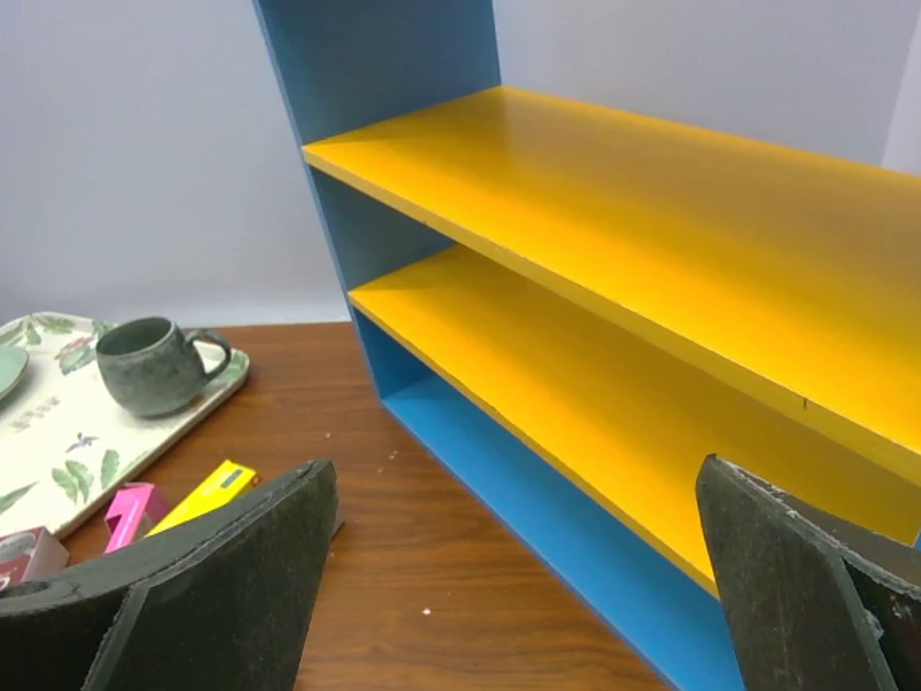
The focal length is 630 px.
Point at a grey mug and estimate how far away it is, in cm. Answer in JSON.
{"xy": [151, 368], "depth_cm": 64.3}
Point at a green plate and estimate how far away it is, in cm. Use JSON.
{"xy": [10, 360], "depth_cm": 78.7}
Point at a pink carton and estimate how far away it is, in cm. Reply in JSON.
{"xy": [139, 507], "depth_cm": 54.1}
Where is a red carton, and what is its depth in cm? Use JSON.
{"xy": [28, 555], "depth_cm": 51.1}
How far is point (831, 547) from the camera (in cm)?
8.9
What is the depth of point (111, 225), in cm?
80.5
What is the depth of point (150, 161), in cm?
74.2
